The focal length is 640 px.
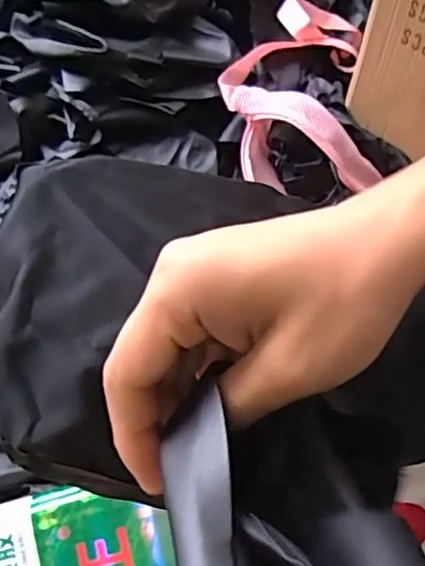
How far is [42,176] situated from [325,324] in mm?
227

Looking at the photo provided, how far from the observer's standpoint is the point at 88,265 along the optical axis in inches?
14.46

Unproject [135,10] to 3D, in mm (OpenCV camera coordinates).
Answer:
(-91, -333, 844)

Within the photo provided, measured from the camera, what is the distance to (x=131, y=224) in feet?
1.24

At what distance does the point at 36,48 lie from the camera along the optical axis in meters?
0.86

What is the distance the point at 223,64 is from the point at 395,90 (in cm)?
22.8

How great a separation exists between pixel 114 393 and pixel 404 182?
139mm

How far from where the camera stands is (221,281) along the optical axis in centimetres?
21.6

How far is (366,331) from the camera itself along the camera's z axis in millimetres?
222

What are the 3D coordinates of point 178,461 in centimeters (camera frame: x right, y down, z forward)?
(-1.1, 6.2, 21.5)

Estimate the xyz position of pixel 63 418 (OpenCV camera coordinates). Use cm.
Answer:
(-8.1, 7.6, 35.3)

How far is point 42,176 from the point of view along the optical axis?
0.38 metres

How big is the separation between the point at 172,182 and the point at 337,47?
0.66 metres

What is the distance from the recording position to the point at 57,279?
366 mm

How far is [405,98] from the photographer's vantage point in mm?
818

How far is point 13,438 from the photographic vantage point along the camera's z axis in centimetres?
35.3
